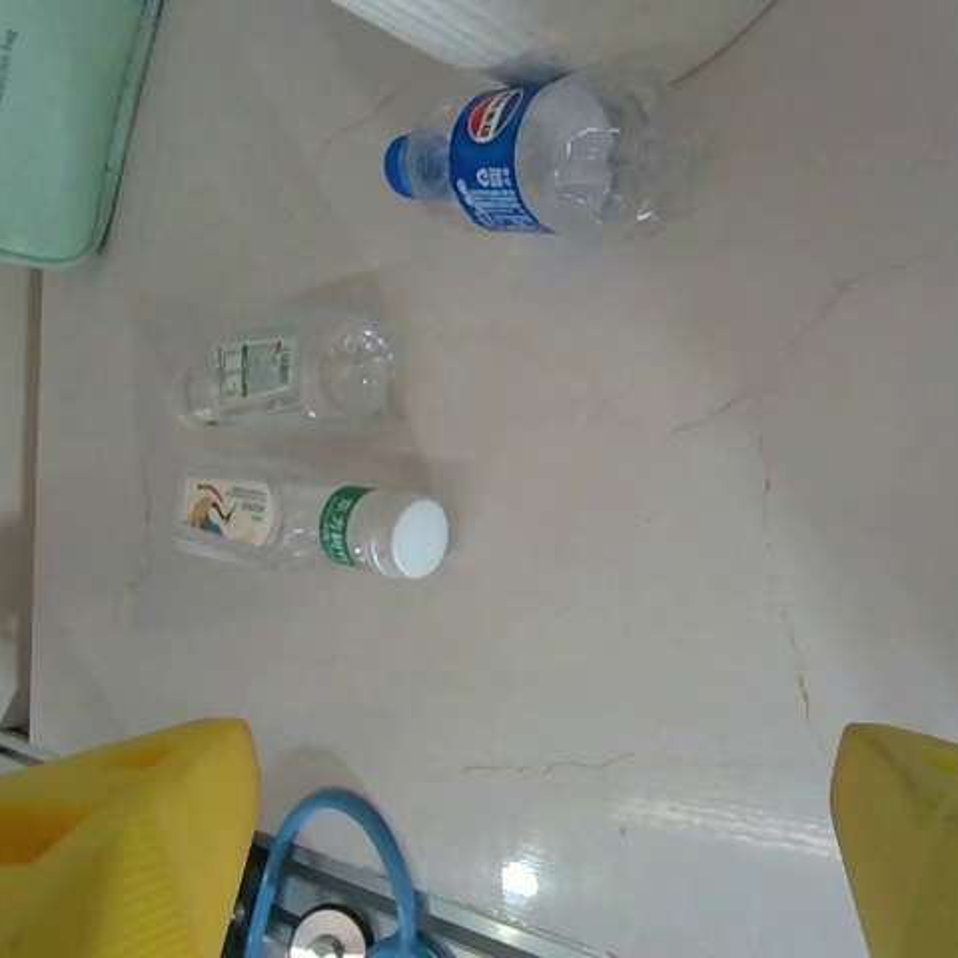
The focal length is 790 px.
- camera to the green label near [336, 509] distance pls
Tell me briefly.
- Approximately 365 millimeters.
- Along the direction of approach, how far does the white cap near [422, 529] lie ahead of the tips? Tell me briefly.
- 240 millimeters forward.
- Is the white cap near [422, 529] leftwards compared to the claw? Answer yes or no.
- Yes.
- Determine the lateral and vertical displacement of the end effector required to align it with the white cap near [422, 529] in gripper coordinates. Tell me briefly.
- It's 55 millimeters to the left and 109 millimeters down.
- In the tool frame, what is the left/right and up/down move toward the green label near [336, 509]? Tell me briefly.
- Move 96 millimeters to the left and 105 millimeters down.
